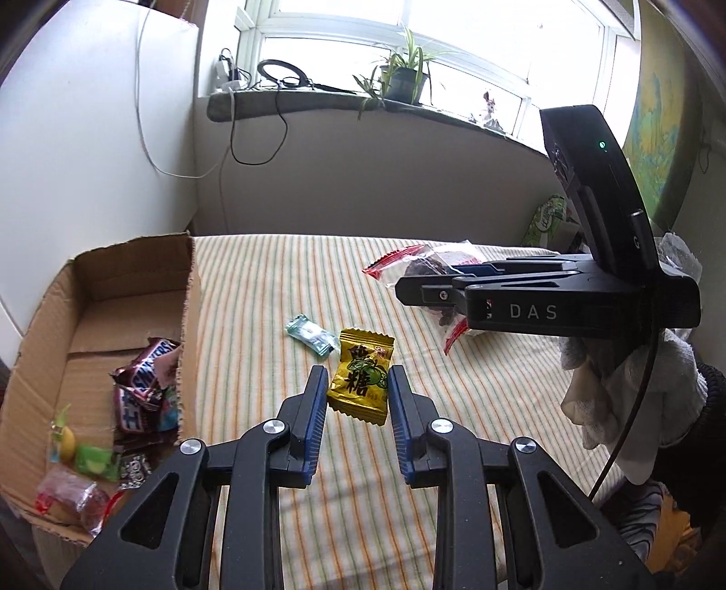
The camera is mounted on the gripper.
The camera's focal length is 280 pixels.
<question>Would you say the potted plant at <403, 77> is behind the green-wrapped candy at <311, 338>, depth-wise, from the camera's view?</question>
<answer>Yes</answer>
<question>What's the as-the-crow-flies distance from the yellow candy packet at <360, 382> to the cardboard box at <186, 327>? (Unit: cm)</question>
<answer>11.3 cm</answer>
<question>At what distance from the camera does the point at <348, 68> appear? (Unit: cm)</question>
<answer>98.5 cm</answer>
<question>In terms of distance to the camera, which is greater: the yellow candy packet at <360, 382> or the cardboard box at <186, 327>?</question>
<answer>The cardboard box</answer>
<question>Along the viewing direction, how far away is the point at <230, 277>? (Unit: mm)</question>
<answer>277 mm</answer>
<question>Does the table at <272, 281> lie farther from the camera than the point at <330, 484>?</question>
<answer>Yes</answer>
